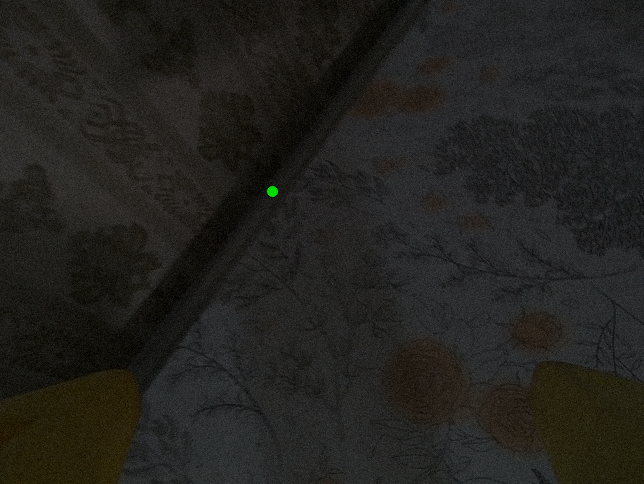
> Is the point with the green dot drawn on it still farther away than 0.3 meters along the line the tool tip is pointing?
no
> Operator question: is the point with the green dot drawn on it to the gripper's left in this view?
yes
